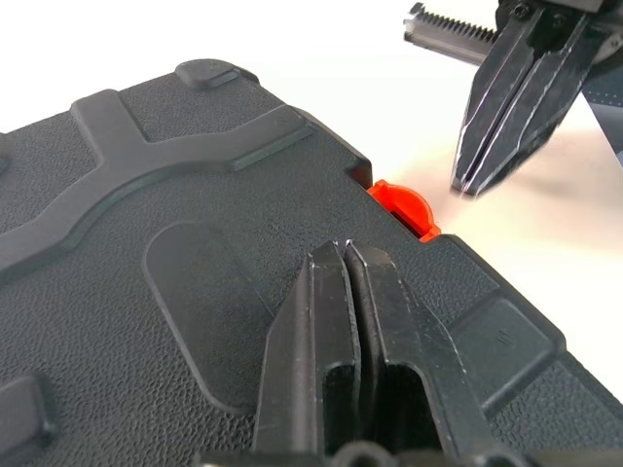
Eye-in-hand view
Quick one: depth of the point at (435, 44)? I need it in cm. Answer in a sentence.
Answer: The distance from the camera to the point at (435, 44) is 15.7 centimeters.
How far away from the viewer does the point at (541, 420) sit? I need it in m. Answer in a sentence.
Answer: The point at (541, 420) appears at a camera distance of 0.082 meters.
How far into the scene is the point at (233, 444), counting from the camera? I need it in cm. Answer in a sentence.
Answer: In camera coordinates, the point at (233, 444) has a depth of 7.6 centimeters.
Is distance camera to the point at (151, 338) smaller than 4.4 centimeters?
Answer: No.
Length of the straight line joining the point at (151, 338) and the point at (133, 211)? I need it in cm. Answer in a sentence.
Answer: The distance from the point at (151, 338) to the point at (133, 211) is 4.5 centimeters.
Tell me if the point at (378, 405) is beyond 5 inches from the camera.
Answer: No.
